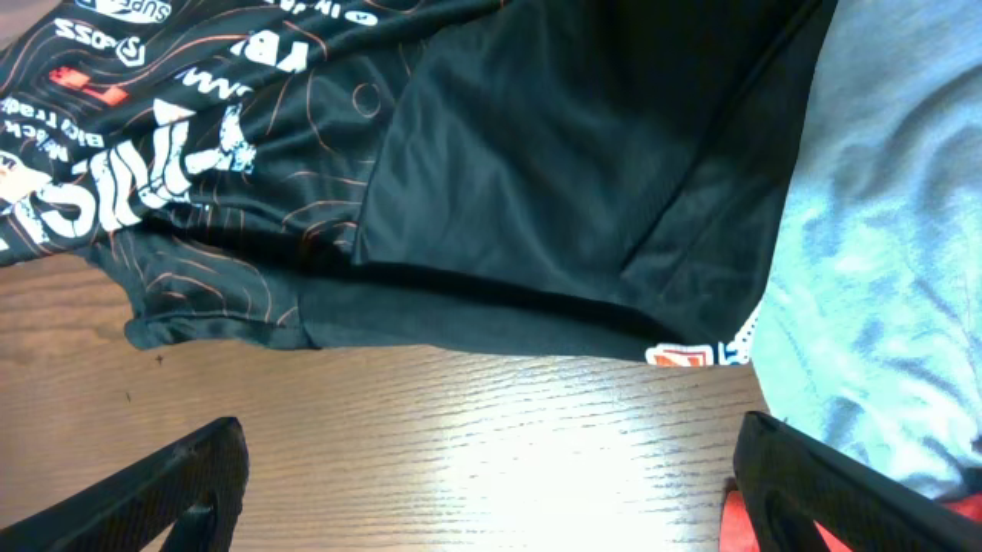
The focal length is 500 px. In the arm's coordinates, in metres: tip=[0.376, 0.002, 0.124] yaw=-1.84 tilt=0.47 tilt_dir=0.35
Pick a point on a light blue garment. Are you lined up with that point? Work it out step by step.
Light blue garment: pixel (867, 344)
Spot straight below the gripper: (571, 342)
Error right in the image ≈ 0.112 m
Error up in the image ≈ 0.003 m
Image right, in the arm's axes = (cos(yaw), sin(yaw)) = (cos(-1.84), sin(-1.84)) = (-0.266, -0.964)
Image up, in the arm's axes = (-sin(yaw), cos(yaw)) = (0.964, -0.266)
Move = error right × image right + error up × image up = 0.112 × (-0.266, -0.964) + 0.003 × (0.964, -0.266) = (-0.027, -0.109) m
Target = tip + move = (0.376, 0.002) + (-0.027, -0.109) = (0.349, -0.107) m
Distance to move = √((-0.027)² + (-0.109)²) = 0.112 m
Lined up (within 0.02 m)? 0.112 ≥ 0.02, so no
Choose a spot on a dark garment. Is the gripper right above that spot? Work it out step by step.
Dark garment: pixel (471, 175)
Spot straight below the gripper: (571, 342)
Error right in the image ≈ -0.047 m
Error up in the image ≈ 0.073 m
Image right, in the arm's axes = (cos(yaw), sin(yaw)) = (cos(-1.84), sin(-1.84)) = (-0.266, -0.964)
Image up, in the arm's axes = (-sin(yaw), cos(yaw)) = (0.964, -0.266)
Move = error right × image right + error up × image up = -0.047 × (-0.266, -0.964) + 0.073 × (0.964, -0.266) = (0.083, 0.026) m
Target = tip + move = (0.376, 0.002) + (0.083, 0.026) = (0.459, 0.028) m
Distance to move = √(0.083² + 0.026²) = 0.087 m
Lined up (within 0.02 m)? 0.087 ≥ 0.02, so no
